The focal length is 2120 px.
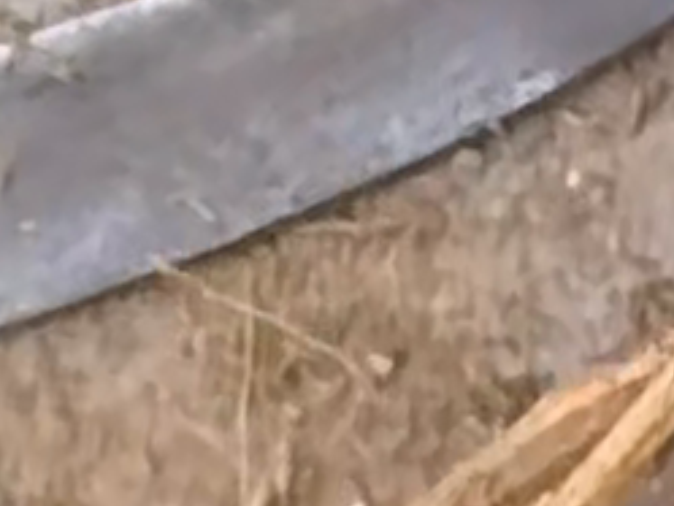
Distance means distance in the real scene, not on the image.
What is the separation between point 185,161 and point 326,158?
0.126 ft

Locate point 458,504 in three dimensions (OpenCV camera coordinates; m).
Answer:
(0.025, 0.051, 0.435)

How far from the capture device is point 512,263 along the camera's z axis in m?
0.563

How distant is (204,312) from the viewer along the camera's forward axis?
0.569 m

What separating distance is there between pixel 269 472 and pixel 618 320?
0.323ft

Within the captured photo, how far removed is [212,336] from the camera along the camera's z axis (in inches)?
22.31

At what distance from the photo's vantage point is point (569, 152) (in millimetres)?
572

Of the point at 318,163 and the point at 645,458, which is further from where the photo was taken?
the point at 318,163

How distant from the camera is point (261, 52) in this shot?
59.0cm

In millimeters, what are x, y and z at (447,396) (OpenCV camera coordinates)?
(29, 37, 549)

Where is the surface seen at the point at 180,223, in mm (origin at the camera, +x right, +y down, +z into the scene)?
(-41, -8, 570)

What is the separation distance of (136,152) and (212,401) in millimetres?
73

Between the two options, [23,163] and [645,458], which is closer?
[645,458]

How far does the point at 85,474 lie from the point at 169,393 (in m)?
0.030

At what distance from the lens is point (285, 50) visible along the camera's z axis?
588mm

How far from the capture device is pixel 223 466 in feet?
1.814

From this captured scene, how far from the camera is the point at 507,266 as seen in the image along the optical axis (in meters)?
0.563

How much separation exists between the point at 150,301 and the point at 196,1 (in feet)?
0.293

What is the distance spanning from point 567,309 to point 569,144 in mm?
48

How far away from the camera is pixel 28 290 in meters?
0.565
